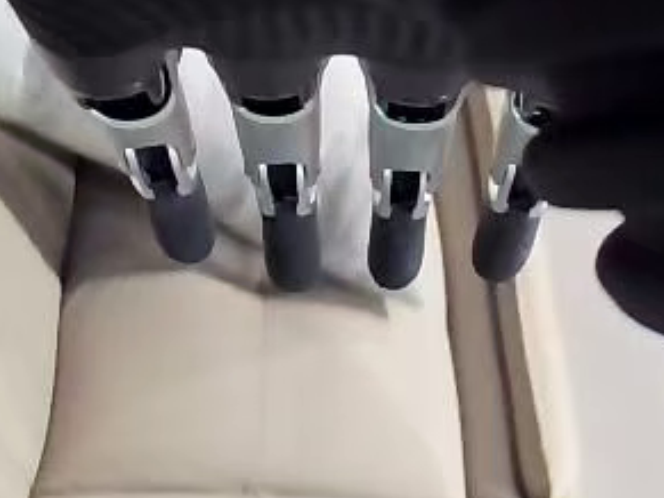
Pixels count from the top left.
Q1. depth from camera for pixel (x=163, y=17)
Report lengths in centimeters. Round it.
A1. 9

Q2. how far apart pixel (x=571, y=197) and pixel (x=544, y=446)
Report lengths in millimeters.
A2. 666

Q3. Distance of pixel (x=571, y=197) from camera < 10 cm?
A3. yes

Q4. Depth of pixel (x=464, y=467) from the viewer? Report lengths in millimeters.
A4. 619

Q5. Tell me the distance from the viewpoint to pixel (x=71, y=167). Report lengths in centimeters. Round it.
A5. 65

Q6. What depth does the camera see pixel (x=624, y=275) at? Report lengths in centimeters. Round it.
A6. 7

